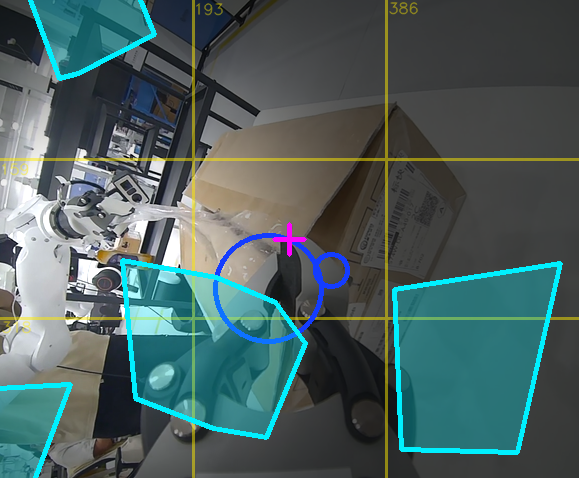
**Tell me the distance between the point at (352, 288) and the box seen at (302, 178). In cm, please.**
9.1

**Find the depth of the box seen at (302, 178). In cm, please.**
18.1

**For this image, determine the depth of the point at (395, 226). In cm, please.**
18.7

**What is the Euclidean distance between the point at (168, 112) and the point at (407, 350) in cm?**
425.3

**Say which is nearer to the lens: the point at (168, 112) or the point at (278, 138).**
point at (278, 138)

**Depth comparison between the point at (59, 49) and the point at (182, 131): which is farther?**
point at (59, 49)

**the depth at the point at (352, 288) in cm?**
17.9

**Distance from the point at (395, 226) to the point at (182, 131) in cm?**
106.4

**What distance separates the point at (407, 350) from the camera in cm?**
25.9

